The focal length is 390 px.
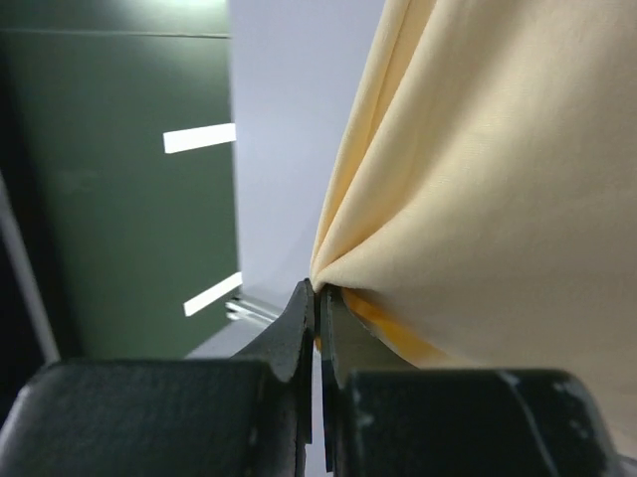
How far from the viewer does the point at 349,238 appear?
0.14 m

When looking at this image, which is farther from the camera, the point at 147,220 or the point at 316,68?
the point at 147,220

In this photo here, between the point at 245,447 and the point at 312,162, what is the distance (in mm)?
442

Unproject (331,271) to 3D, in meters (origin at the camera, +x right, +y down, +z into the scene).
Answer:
(0.003, 0.011, 0.132)

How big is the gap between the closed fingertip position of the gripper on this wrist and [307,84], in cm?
33.9

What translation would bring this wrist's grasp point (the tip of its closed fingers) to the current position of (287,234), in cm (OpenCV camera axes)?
(-4.7, -2.6, 36.6)

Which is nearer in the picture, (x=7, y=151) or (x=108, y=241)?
(x=108, y=241)

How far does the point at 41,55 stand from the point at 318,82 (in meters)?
0.81

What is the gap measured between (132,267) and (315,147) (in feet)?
2.32

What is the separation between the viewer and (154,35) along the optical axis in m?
0.67

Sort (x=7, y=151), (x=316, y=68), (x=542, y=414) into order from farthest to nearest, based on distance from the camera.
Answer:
(x=7, y=151), (x=316, y=68), (x=542, y=414)

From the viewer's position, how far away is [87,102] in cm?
84.0

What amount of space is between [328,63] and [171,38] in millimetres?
383

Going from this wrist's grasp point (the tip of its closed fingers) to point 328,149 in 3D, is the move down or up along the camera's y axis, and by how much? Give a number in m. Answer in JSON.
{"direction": "up", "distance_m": 0.121}

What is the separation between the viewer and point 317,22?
1.314ft

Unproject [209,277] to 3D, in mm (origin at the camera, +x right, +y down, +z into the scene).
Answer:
(-233, 77, 792)

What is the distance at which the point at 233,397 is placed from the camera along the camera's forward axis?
0.105ft

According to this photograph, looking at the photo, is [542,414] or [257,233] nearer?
[542,414]

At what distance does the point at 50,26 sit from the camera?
817mm

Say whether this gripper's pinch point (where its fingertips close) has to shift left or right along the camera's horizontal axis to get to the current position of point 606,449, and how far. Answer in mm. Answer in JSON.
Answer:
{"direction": "right", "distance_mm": 24}

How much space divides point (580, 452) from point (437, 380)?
1.1 cm

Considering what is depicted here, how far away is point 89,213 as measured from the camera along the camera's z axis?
0.98m

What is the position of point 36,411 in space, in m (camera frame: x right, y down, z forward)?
(-0.024, 0.014, 0.032)

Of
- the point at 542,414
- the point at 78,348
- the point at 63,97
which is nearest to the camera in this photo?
the point at 542,414

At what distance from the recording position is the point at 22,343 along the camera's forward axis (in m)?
1.36

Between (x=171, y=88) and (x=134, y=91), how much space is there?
4.48 inches

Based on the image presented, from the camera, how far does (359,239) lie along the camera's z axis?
0.14 m
